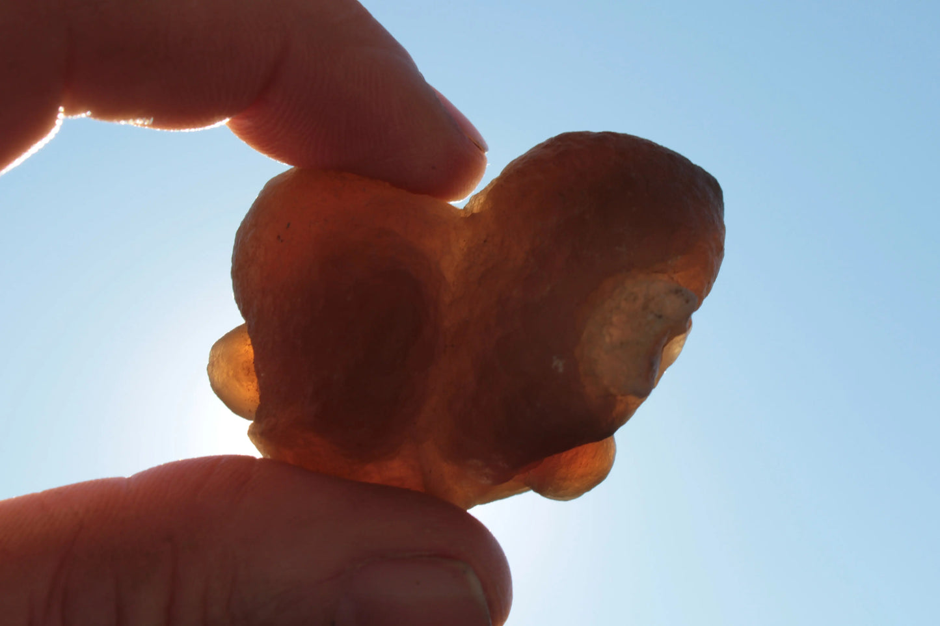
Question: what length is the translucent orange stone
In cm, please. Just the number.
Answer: 4.8

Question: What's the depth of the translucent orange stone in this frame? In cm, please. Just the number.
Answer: 7.4

